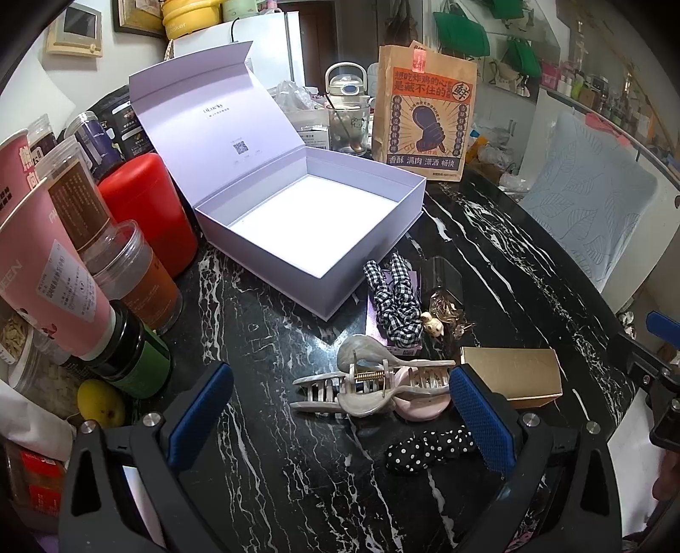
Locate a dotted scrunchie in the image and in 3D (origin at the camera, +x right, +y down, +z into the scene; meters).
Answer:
(429, 446), at (0.065, 0.113, 0.154)

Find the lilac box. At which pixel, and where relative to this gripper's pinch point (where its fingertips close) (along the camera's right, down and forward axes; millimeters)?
(323, 238), offset (-19, -96, 190)

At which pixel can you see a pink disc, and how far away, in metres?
(420, 408), 0.171 metres

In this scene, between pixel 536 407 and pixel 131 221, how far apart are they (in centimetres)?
43.5

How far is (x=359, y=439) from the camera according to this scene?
179 millimetres

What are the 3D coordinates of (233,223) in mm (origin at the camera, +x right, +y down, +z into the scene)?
(-154, -94, 351)

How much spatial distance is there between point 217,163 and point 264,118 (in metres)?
0.121

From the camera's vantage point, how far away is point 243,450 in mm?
172

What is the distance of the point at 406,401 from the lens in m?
0.174

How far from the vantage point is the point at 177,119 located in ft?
0.872

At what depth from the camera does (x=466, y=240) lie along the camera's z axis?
316mm

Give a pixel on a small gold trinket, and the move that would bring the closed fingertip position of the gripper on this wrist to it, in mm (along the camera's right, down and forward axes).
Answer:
(446, 311), offset (88, -16, 69)

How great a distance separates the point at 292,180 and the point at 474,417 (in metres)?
0.428

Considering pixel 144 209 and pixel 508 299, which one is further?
pixel 508 299

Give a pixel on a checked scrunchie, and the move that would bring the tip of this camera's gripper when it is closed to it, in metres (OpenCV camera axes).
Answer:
[397,306], offset (0.049, -0.019, 0.080)

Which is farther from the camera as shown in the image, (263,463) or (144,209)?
(144,209)

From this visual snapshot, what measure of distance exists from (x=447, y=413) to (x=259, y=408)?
157mm

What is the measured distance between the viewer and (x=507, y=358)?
0.171 metres

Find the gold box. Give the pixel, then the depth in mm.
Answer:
[510,372], 164 mm

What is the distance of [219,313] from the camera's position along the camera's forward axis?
25.9 centimetres

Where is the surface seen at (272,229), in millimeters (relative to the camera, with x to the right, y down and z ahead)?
(-89, -78, 337)

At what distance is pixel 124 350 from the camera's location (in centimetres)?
15.7

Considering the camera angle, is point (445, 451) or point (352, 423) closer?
point (445, 451)
